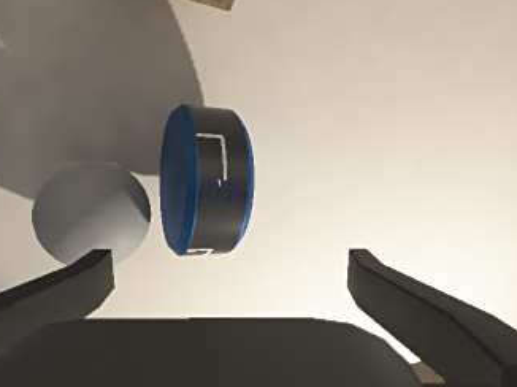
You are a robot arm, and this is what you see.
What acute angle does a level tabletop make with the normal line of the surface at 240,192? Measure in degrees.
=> 72°
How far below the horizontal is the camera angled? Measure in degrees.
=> 54°
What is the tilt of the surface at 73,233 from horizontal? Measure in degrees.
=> 22°
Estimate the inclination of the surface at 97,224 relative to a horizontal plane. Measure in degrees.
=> 22°
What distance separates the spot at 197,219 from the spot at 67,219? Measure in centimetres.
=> 7 cm
